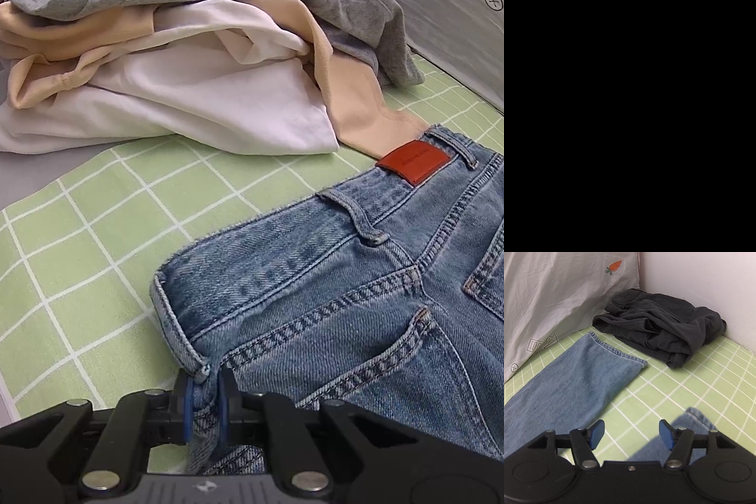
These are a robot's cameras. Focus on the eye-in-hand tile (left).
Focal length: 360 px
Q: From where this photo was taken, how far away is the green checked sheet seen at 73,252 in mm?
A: Depth: 181 millimetres.
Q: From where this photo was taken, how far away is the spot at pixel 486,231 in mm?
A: Depth: 206 millimetres.
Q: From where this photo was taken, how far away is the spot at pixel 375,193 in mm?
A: Depth: 221 millimetres.
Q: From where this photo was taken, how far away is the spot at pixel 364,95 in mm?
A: Depth: 287 millimetres.
